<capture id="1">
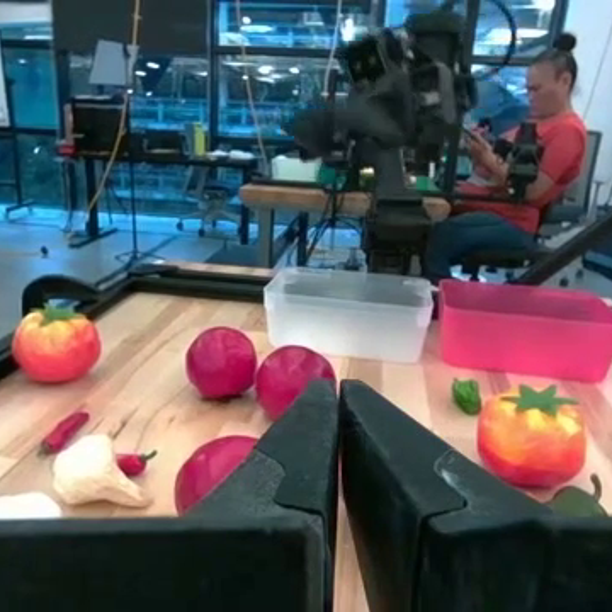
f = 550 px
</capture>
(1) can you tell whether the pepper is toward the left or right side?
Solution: left
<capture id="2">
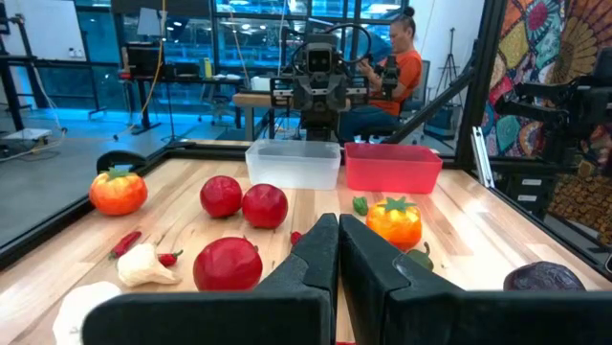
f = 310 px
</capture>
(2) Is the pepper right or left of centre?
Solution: left
